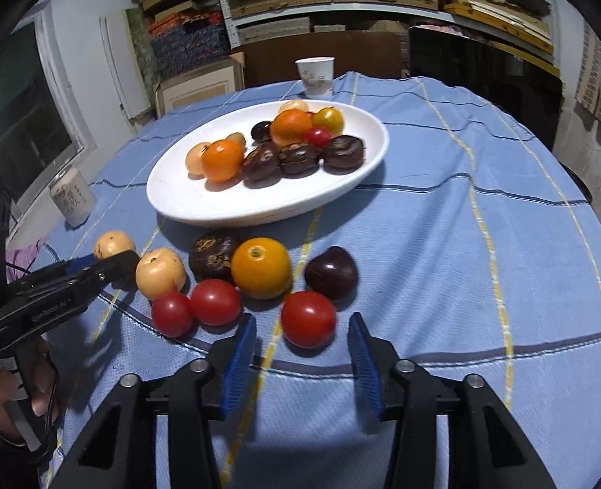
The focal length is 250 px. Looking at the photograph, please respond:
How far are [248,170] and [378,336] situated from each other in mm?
168

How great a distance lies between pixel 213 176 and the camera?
8.62 inches

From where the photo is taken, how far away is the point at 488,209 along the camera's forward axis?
0.578 feet

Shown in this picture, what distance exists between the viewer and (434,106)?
357mm

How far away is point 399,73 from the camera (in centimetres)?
95.7

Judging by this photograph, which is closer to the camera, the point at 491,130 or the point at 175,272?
the point at 175,272

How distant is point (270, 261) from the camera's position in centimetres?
13.3

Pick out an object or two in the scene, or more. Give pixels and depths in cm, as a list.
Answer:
- red tomato (308, 318): 11.6 cm

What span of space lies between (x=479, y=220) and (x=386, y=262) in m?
0.101

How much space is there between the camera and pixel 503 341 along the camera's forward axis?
4.07 inches

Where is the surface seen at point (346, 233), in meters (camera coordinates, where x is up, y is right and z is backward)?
(0.008, 0.034, -0.180)

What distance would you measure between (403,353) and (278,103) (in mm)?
342

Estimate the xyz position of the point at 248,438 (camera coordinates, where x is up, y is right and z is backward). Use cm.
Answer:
(-10.0, -2.7, -9.7)

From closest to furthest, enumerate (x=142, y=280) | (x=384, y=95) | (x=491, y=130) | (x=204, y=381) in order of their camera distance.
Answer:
1. (x=204, y=381)
2. (x=142, y=280)
3. (x=491, y=130)
4. (x=384, y=95)

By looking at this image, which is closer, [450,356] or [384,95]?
[450,356]

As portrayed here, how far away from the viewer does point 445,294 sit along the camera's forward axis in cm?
13.3

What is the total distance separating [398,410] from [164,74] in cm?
191.8

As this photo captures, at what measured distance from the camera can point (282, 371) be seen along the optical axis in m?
0.122
